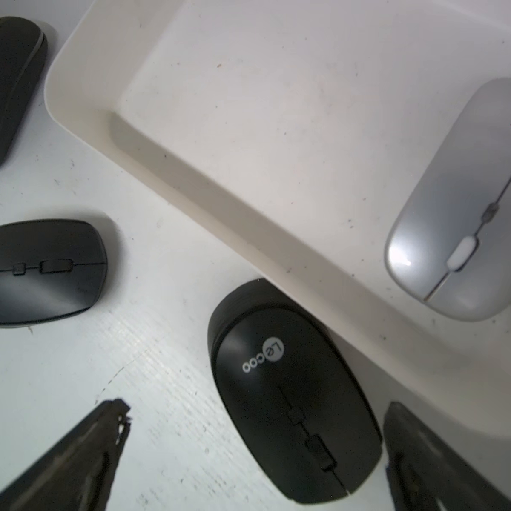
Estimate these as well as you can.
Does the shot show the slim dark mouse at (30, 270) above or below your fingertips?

Above

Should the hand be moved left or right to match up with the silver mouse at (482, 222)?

right

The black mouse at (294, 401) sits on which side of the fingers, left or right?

right

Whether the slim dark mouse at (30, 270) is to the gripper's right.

No

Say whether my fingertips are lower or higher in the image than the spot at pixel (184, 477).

Higher

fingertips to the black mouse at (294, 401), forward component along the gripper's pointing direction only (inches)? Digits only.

0.8

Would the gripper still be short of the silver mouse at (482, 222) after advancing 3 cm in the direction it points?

Yes

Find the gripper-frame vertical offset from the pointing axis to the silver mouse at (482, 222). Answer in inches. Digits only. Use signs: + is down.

-1.7

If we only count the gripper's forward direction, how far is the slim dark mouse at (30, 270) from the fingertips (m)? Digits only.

0.075

